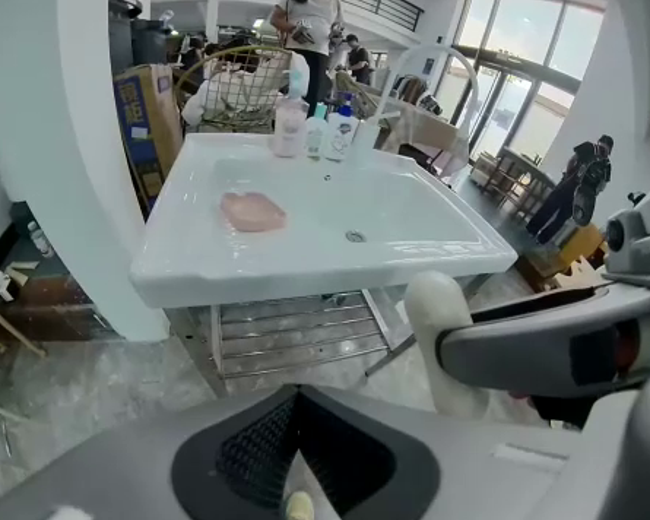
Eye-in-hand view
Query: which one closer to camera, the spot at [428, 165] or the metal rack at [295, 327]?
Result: The closer one is the metal rack at [295, 327].
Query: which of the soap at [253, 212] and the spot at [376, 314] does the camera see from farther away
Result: Farther: the spot at [376, 314]
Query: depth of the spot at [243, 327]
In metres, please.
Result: 0.989 m from the camera.
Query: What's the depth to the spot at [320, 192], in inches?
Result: Depth: 23.1 in.
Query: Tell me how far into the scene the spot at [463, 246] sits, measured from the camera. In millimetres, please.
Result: About 404 mm from the camera.
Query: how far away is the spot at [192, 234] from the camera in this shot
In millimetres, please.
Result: I'd estimate 238 mm.
